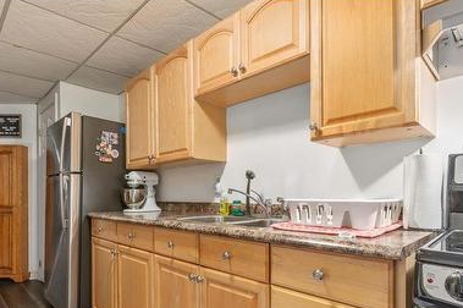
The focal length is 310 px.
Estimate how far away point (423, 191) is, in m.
1.240
